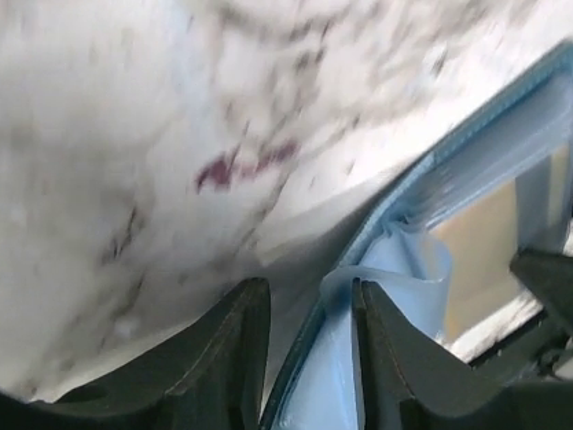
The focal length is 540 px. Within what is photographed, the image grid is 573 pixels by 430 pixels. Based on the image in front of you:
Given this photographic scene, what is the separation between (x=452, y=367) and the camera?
8.4 centimetres

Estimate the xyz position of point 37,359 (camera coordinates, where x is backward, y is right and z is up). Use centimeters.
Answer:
(-12.7, -5.6, -3.3)

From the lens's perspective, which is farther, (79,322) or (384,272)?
(384,272)

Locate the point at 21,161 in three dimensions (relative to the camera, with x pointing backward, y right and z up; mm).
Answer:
(-96, -45, 9)

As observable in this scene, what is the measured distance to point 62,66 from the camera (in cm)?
9.0

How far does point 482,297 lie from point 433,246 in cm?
6.7

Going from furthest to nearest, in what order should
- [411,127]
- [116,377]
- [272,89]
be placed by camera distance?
[411,127] > [272,89] > [116,377]

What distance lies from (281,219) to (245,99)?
39 mm

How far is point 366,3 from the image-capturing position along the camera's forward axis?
0.112 metres

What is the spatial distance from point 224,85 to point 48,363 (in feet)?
0.252

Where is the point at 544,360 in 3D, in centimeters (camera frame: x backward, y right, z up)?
(-40.1, 20.1, -11.3)

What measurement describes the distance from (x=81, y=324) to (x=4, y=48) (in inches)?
2.61

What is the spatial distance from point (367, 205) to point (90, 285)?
0.254 feet

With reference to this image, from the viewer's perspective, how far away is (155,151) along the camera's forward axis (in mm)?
109

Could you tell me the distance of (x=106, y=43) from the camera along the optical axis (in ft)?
0.298

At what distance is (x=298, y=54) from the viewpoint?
0.366ft

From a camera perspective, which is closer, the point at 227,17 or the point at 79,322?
the point at 227,17

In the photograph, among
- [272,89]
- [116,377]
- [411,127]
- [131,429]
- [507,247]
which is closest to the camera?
[131,429]

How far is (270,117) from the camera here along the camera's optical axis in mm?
118

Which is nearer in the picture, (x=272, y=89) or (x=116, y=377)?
(x=116, y=377)

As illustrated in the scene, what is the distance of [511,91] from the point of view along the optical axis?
159 mm

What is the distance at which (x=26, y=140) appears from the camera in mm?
94

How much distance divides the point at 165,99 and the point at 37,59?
2.3 centimetres
